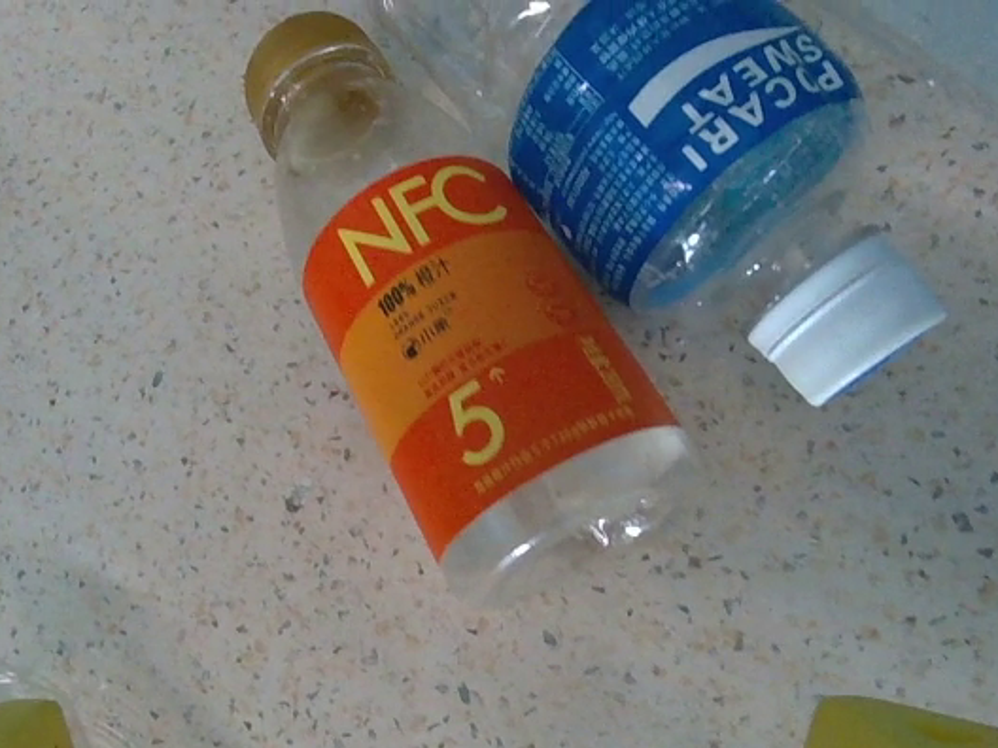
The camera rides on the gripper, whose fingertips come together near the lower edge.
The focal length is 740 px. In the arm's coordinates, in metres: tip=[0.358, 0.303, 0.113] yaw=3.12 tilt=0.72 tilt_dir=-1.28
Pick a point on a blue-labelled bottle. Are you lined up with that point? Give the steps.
Blue-labelled bottle: pixel (679, 136)
Going straight down, the gripper lands at: (539, 678)
Error right in the image ≈ 0.039 m
Error up in the image ≈ 0.103 m
Image right, in the arm's axes = (cos(yaw), sin(yaw)) = (cos(3.12), sin(3.12)) = (-1.000, 0.022)
Image up, in the arm's axes = (-sin(yaw), cos(yaw)) = (-0.022, -1.000)
Move = error right × image right + error up × image up = 0.039 × (-1.000, 0.022) + 0.103 × (-0.022, -1.000) = (-0.041, -0.102) m
Target = tip + move = (0.358, 0.303) + (-0.041, -0.102) = (0.317, 0.201) m
Distance to move = √((-0.041)² + (-0.102)²) = 0.110 m
Lined up (within 0.02 m)? 0.110 ≥ 0.02, so no
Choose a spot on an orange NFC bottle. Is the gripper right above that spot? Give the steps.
Orange NFC bottle: pixel (532, 444)
Going straight down, the gripper lands at: (539, 678)
Error right in the image ≈ 0.009 m
Error up in the image ≈ 0.045 m
Image right, in the arm's axes = (cos(yaw), sin(yaw)) = (cos(3.12), sin(3.12)) = (-1.000, 0.022)
Image up, in the arm's axes = (-sin(yaw), cos(yaw)) = (-0.022, -1.000)
Move = error right × image right + error up × image up = 0.009 × (-1.000, 0.022) + 0.045 × (-0.022, -1.000) = (-0.010, -0.045) m
Target = tip + move = (0.358, 0.303) + (-0.010, -0.045) = (0.348, 0.258) m
Distance to move = √((-0.010)² + (-0.045)²) = 0.046 m
Lined up (within 0.02 m)? 0.046 ≥ 0.02, so no
